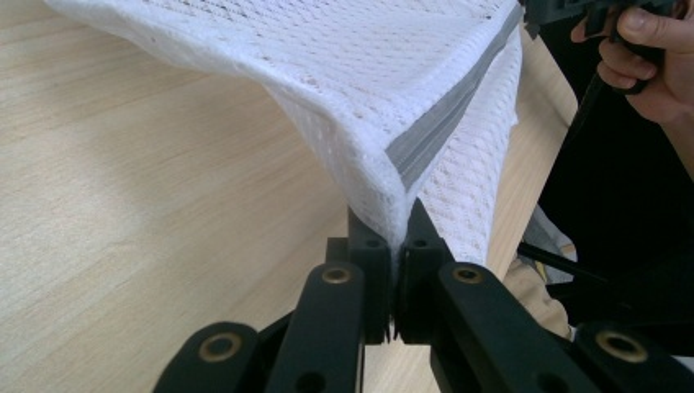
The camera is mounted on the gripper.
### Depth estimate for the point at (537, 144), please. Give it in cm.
about 34.8cm

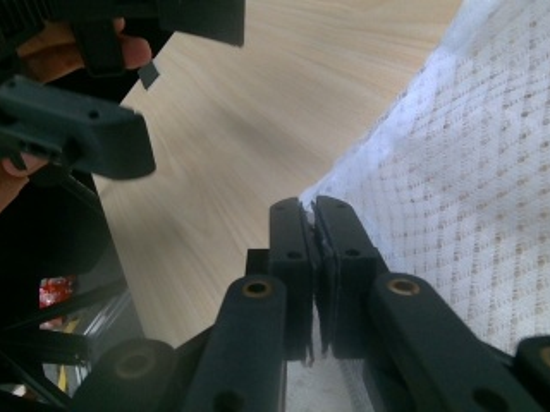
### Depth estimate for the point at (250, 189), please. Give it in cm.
about 22.0cm

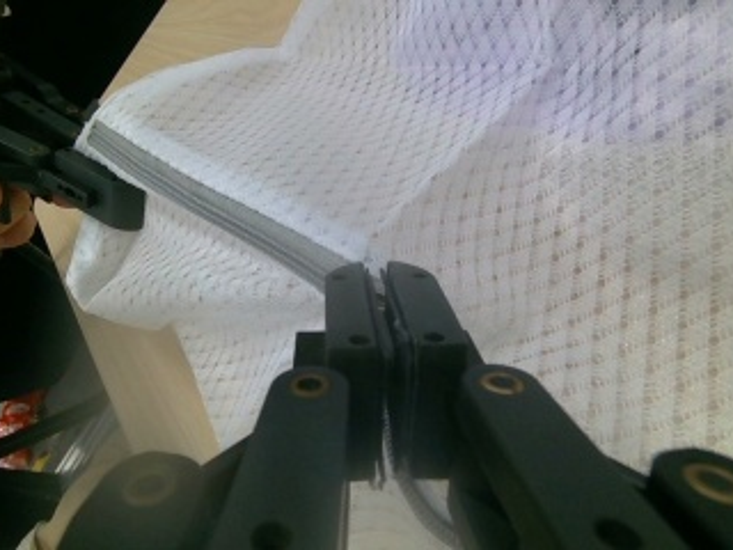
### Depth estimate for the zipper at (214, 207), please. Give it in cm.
about 15.0cm

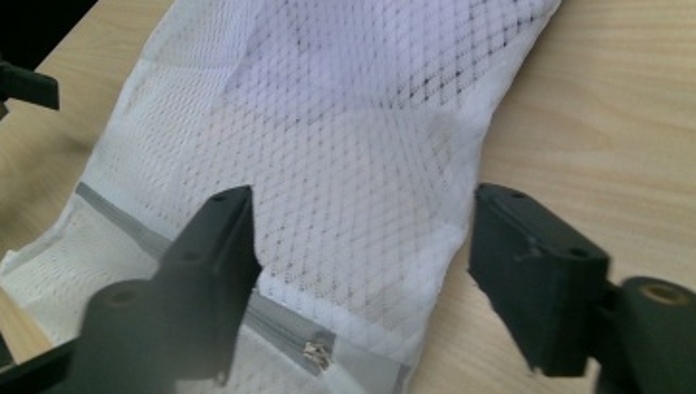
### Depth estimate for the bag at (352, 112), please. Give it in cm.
about 19.9cm

